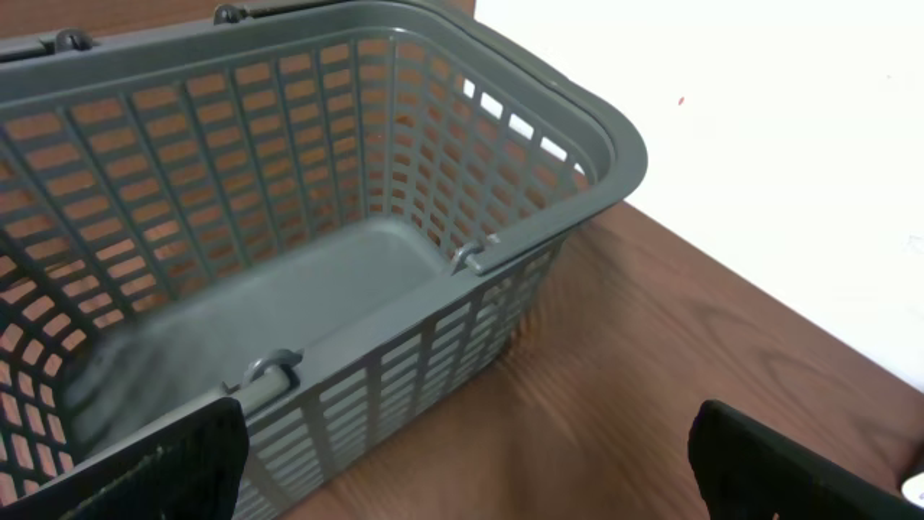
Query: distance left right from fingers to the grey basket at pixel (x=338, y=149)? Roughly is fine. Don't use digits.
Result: five inches to the left
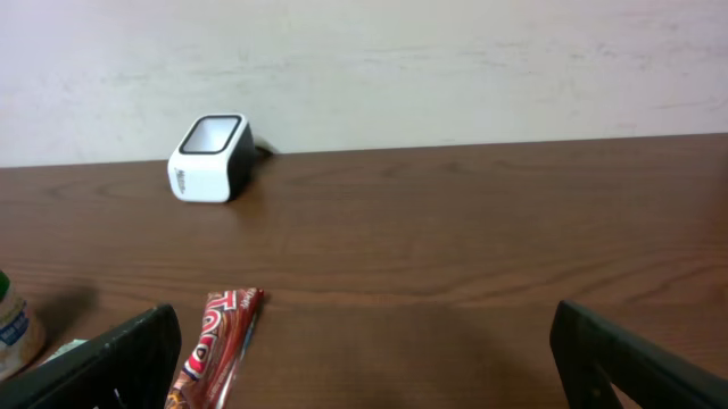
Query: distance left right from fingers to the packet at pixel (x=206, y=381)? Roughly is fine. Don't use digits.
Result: four inches to the left
